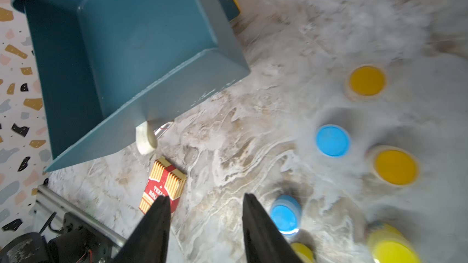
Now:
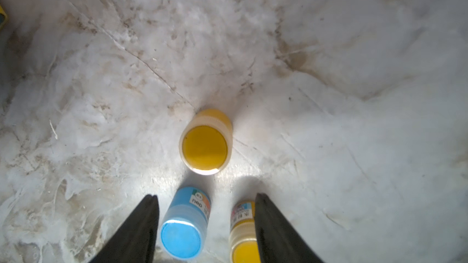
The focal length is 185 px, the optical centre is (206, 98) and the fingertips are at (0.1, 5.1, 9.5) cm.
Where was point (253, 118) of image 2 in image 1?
[399, 81]
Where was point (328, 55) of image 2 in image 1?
out of view
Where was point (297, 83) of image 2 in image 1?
[444, 60]
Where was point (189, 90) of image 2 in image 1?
[347, 59]
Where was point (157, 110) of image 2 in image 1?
[318, 71]
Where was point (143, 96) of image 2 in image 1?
[310, 61]
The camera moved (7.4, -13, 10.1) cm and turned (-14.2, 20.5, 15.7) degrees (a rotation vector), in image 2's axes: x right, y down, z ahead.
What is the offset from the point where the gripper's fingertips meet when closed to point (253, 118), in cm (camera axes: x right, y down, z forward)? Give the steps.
In image 1: (399, 81)
Lens distortion: small
Without the rotation = (399, 81) rotated by (14.2, -20.5, -15.7) degrees = (290, 7)
Shift in y = 7 - 118 = -111 px
Pixels from centre = 7 - 98 = -91 px
Depth = (focal length · move down - pixels from centre · move ahead) / shift = (185 · (-13) - (-91) · 10.1) / (-111) = (-2405 - (-919.1)) / (-111) = -1485.9 / (-111) = 13.4 cm
Right of the camera = (x - centre x) · depth / focal length = (253 - 206) · 13.4 / 185 = 3.4 cm
Down from the camera = (y - centre y) · depth / focal length = (118 - 98) · 13.4 / 185 = 1.4 cm
Offset = (right, down, depth) - fingertips = (3.4, 1.4, 13.4) - (0.1, 5.1, 9.5) = (3.3, -3.7, 3.9) cm
Between the fingers? no
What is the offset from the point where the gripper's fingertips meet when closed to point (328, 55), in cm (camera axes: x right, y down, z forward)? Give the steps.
In image 1: out of view, so can't triangulate
Depth ≈ 12.4 cm
Right of the camera ≈ 8.2 cm
Down from the camera ≈ -2.7 cm
Offset = (right, down, depth) - fingertips = (8.2, -2.7, 12.4) - (0.1, 5.1, 9.5) = (8.1, -7.8, 2.9) cm
Between the fingers? no
